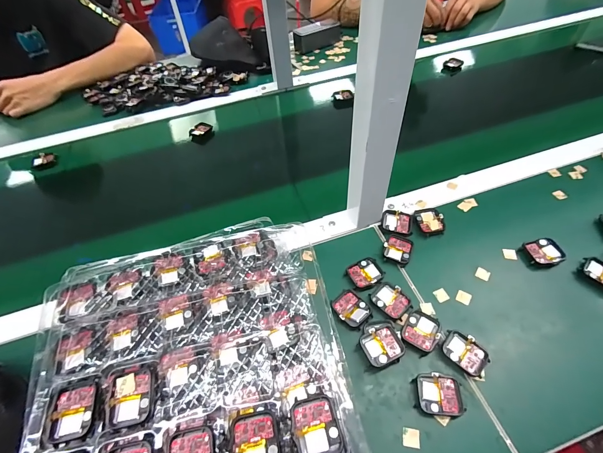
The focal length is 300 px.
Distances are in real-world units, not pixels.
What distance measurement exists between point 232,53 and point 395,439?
2.796 feet

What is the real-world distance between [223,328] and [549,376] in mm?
350

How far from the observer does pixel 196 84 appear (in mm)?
735

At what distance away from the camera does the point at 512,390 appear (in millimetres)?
314

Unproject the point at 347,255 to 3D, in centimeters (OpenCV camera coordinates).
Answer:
(6.5, 4.1, 42.1)

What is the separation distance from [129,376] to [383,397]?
251 millimetres

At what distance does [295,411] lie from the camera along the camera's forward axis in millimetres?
252

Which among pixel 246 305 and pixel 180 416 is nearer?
pixel 180 416

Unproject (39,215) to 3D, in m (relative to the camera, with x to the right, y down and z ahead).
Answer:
(-0.661, -0.028, 0.759)

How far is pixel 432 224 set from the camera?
1.436ft

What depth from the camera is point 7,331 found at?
21.72 inches

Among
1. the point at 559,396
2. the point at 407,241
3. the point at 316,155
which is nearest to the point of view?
the point at 559,396

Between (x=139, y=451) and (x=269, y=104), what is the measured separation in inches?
27.89

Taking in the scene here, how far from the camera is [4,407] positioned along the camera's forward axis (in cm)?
30.2

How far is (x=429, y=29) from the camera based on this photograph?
85.6 centimetres

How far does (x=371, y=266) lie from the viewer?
1.329ft

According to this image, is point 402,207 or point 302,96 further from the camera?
point 302,96

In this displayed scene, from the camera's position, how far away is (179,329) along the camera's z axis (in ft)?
0.998

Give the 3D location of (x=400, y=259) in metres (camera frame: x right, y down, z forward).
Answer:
(0.135, 0.045, 0.409)

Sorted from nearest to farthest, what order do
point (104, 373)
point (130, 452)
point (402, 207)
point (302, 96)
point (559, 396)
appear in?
point (130, 452) → point (104, 373) → point (559, 396) → point (402, 207) → point (302, 96)

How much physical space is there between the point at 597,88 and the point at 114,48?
6.434 feet

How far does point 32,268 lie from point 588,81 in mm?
2087
